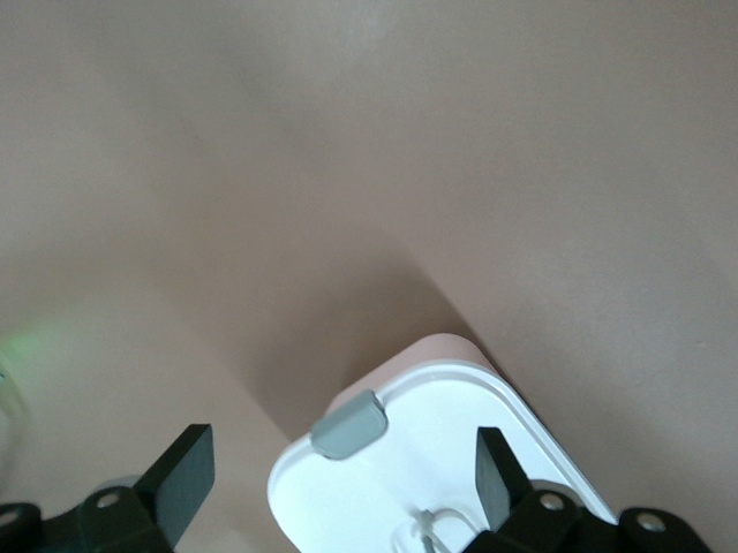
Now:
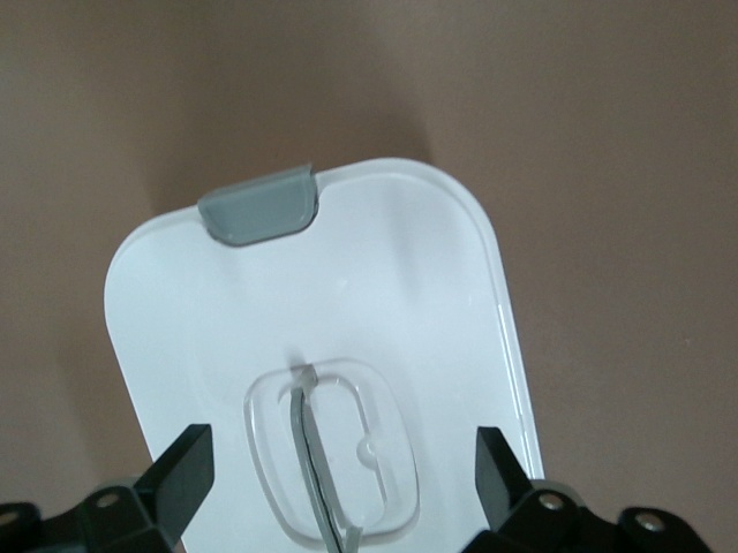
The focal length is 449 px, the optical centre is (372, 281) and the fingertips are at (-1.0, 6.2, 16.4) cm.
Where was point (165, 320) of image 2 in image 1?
[319, 517]
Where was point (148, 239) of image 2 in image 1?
[287, 472]
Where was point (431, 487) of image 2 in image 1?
out of view
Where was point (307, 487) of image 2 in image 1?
out of view
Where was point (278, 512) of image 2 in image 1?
out of view
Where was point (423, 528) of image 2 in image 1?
out of view
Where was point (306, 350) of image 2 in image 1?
[418, 503]
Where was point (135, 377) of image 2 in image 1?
out of view
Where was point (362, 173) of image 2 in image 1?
[409, 387]
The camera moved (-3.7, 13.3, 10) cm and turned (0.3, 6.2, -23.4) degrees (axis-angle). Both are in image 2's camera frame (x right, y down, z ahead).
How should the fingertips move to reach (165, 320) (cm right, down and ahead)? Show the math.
In image 1: (319, 517)
Lens distortion: small
With the camera's turn undone = (319, 517) rotated by (-0.3, -6.2, 23.4) degrees = (176, 475)
Parallax in y = 475 - 320 = 155 px
Pixels from centre = 475 - 281 = 194 px
Depth = (focal length * move down - pixels from centre * move ahead) / parallax = (449 * 13.3 - 194 * 10) / 155 = (5971.7 - 1940) / 155 = 4031.7 / 155 = 26.0 cm
Right of the camera = (x - centre x) * depth / focal length = (165 - 372) * 26.0 / 449 = -12.0 cm
Down from the camera = (y - centre y) * depth / focal length = (320 - 281) * 26.0 / 449 = 2.3 cm
Offset = (right, down, depth) - fingertips = (-12.0, 2.3, 26.0) - (-1.0, 6.2, 16.4) = (-11.0, -3.9, 9.6) cm
Would the fingertips close on that exact spot? no
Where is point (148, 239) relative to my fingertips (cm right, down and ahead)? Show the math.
In image 1: (287, 472)
Lens distortion: small
With the camera's turn undone = (287, 472) rotated by (-0.3, -6.2, 23.4) degrees = (164, 420)
Parallax in y = 420 - 239 = 181 px
Pixels from centre = 420 - 281 = 139 px
Depth = (focal length * move down - pixels from centre * move ahead) / parallax = (449 * 13.3 - 139 * 10) / 181 = (5971.7 - 1390) / 181 = 4581.7 / 181 = 25.3 cm
Right of the camera ~ -12.8 cm
Down from the camera ~ -2.4 cm
Offset = (right, down, depth) - fingertips = (-12.8, -2.4, 25.3) - (-1.0, 6.2, 16.4) = (-11.8, -8.6, 8.9) cm
Would the fingertips close on that exact spot? no
